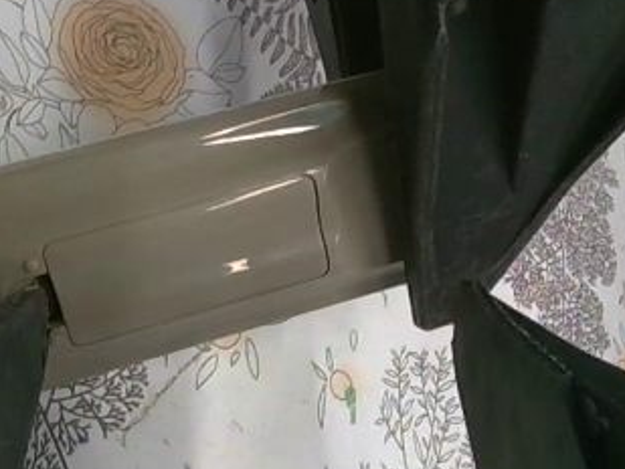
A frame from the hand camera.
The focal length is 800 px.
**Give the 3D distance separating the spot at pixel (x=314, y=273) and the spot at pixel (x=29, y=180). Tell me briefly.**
roughly 6.2 centimeters

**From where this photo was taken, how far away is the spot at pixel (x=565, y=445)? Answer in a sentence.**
It's roughly 9.8 centimeters from the lens.

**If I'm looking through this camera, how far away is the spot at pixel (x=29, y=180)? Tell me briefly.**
Looks like 15.1 centimeters.

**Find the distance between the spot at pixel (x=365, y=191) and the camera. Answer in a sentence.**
I'd say 16.7 centimeters.

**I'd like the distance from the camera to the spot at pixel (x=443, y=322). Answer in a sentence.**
I'd say 17.6 centimeters.

